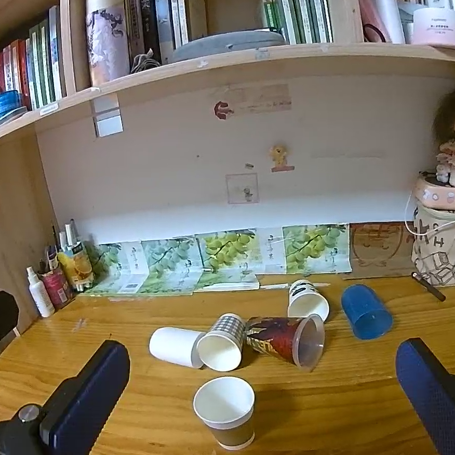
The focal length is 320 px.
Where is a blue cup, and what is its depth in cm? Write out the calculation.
Position in the image: (365, 312)
Opposite edges: (347, 319), (384, 303)
Size in the image = sqrt((384 - 347)**2 + (319 - 303)**2) = 40 px
Actual size ~ 6.9 cm
Distance from the camera = focal length * actual size / size in the image = 320 * 6.9 / 40 = 55.2 cm
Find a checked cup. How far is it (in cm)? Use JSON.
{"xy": [222, 344], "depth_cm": 48.6}
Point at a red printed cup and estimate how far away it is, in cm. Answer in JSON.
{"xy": [285, 339], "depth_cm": 45.9}
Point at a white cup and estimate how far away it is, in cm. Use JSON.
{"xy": [173, 346], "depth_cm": 49.4}
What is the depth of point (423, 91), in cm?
58.5
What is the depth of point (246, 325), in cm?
52.0
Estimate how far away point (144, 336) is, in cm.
59.4
